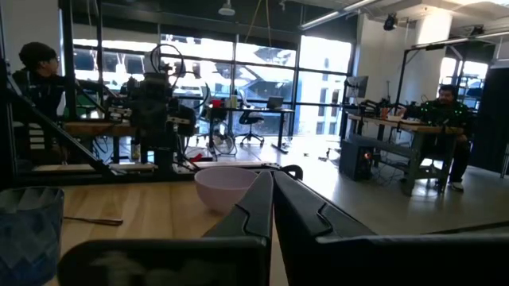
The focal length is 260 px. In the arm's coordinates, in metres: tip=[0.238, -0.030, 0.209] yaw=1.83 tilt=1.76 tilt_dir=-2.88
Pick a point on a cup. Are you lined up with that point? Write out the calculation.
Cup: at (28, 230)
Spot straight below the gripper: below the picture
Error right in the picture ≈ -0.280 m
Error up in the picture ≈ 0.186 m
Picture right, in the arm's axes = (cos(yaw), sin(yaw)) = (cos(1.83), sin(1.83)) = (-0.256, 0.967)
Picture up, in the arm's axes = (-sin(yaw), cos(yaw)) = (-0.967, -0.256)
Move = error right × picture right + error up × picture up = -0.280 × (-0.256, 0.967) + 0.186 × (-0.967, -0.256) = (-0.108, -0.318) m
New position = tip + move = (0.238, -0.030) + (-0.108, -0.318) = (0.130, -0.348) m
Length of the move = √((-0.108)² + (-0.318)²) = 0.336 m
Lined up (within 0.02 m)? 0.336 ≥ 0.02, so no
